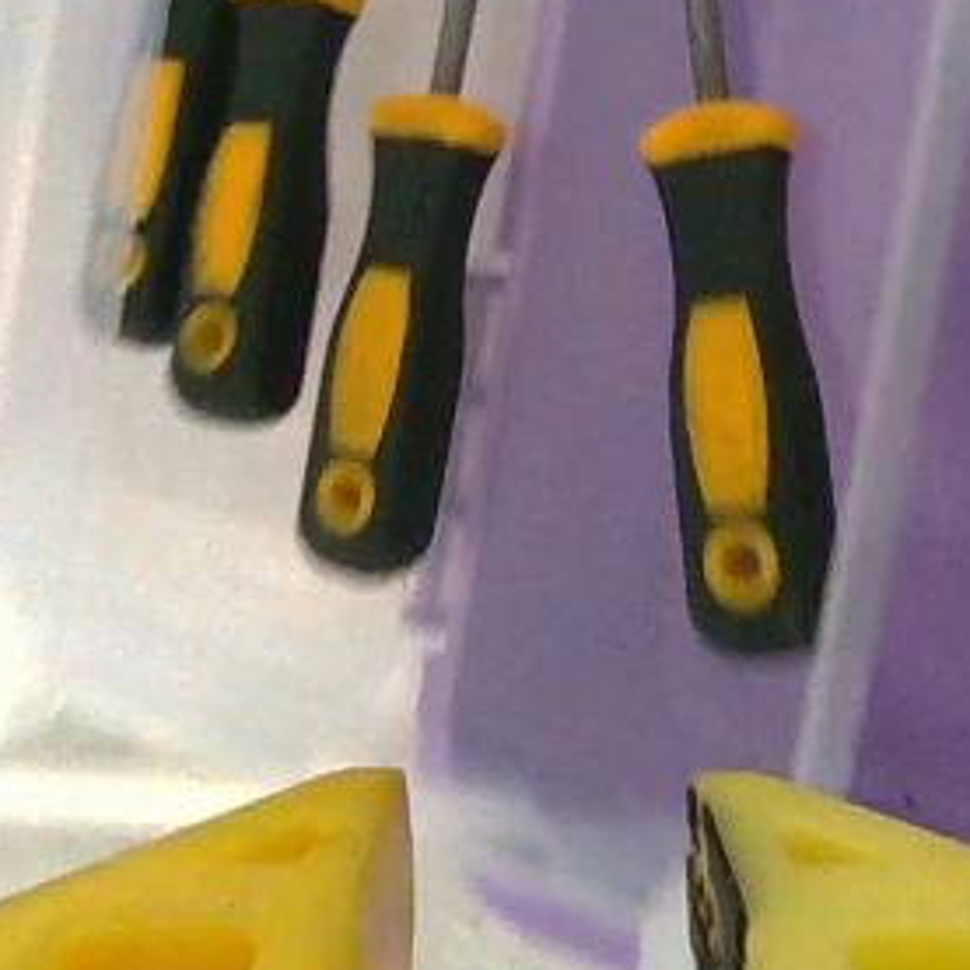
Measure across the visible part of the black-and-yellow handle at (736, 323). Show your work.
Actual span ~ 6.0 cm
Endpoints: (714, 102), (770, 648)
Apparent span = sqrt((770 - 714)**2 + (648 - 102)**2) = 549 px
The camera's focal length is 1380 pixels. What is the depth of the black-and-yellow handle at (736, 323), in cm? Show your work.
Distance = focal length * actual span / apparent span = 1380 * 6.0 / 549 = 15.1 cm
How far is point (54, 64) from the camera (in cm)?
30.9
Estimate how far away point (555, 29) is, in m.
0.254
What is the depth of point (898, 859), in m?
0.075
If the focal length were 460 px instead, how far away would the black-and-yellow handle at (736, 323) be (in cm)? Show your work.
Distance = focal length * actual span / apparent span = 460 * 6.0 / 549 = 5.0 cm
